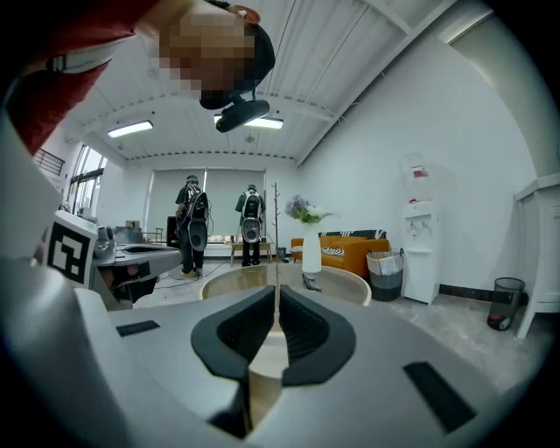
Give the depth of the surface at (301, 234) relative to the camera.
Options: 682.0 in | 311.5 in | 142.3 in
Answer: 142.3 in
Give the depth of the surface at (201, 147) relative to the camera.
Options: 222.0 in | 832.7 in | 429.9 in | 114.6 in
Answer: 114.6 in
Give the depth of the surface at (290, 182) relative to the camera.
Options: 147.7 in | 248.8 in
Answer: 147.7 in
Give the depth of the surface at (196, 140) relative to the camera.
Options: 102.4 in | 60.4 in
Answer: 102.4 in
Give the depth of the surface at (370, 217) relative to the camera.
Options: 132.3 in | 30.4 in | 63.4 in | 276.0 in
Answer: 63.4 in
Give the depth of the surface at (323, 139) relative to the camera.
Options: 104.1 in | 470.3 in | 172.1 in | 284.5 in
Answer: 104.1 in
